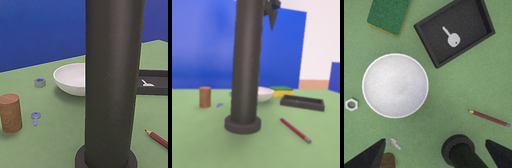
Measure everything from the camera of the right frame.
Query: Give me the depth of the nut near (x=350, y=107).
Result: Around 32.0 cm.
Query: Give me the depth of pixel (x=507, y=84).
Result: Around 42.0 cm.
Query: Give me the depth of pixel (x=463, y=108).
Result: Around 40.2 cm.
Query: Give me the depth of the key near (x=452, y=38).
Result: Around 35.2 cm.
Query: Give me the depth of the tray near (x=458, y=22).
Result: Around 35.3 cm.
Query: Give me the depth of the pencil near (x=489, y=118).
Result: Around 41.6 cm.
